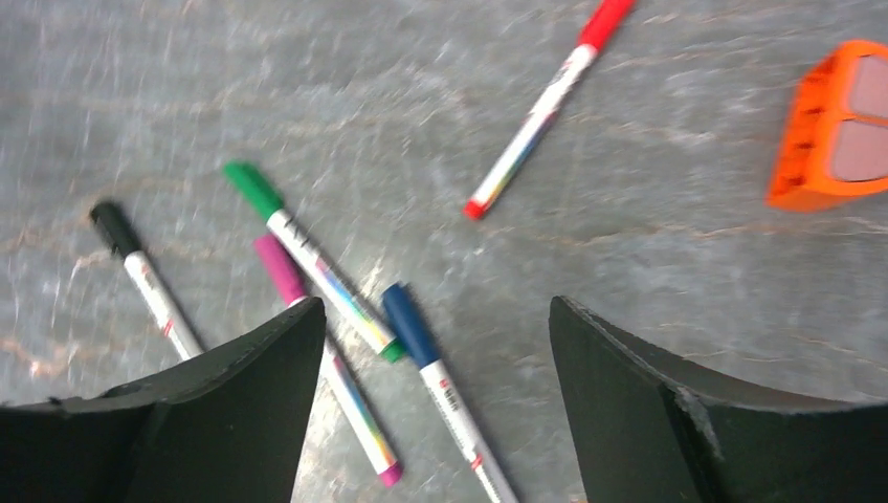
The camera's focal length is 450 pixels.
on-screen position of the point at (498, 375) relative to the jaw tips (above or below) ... Below.
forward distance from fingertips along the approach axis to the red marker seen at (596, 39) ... 13.8 cm.
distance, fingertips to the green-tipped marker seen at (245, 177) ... 15.4 cm.
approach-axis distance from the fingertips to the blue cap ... 3.1 cm.
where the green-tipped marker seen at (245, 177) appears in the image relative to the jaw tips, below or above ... Above.
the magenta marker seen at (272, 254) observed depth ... 23.4 cm.
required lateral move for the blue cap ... Left.
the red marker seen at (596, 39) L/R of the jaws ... Right.
